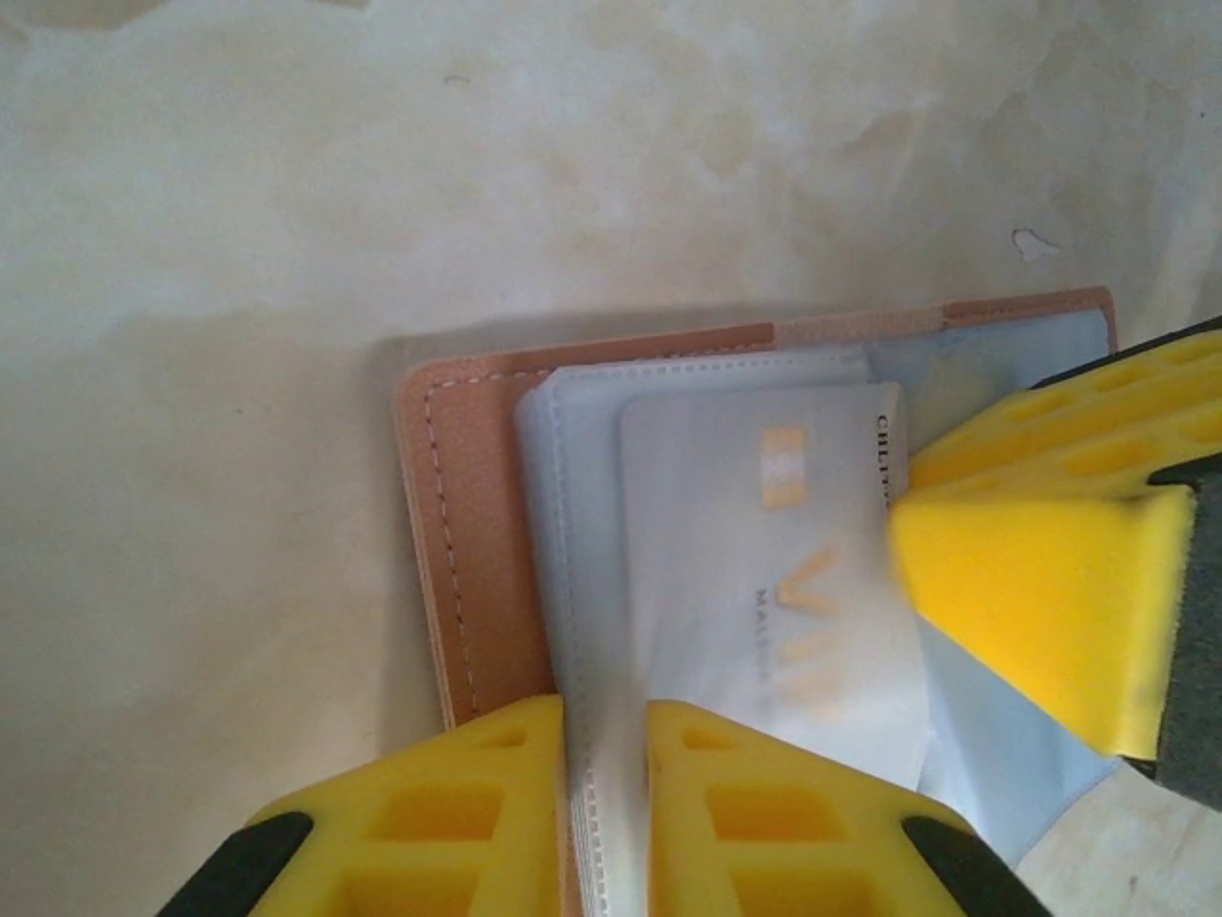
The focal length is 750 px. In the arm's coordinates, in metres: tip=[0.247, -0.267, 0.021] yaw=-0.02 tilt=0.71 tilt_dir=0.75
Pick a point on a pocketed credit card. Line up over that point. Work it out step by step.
Pocketed credit card: pixel (774, 621)
Where the gripper would land: (601, 737)
Offset right in the picture ≈ 0.025 m
Offset up in the picture ≈ 0.012 m
Picture right, in the arm's axes = (cos(yaw), sin(yaw)) = (cos(-0.02), sin(-0.02)) = (1.000, -0.020)
Picture up, in the arm's axes = (-sin(yaw), cos(yaw)) = (0.020, 1.000)
Move = offset right × picture right + offset up × picture up = 0.025 × (1.000, -0.020) + 0.012 × (0.020, 1.000) = (0.025, 0.011) m
New position = tip + move = (0.247, -0.267) + (0.025, 0.011) = (0.272, -0.256) m
Length of the move = √(0.025² + 0.011²) = 0.027 m
Lined up to begin with (within 0.02 m)? 0.027 ≥ 0.02, so no
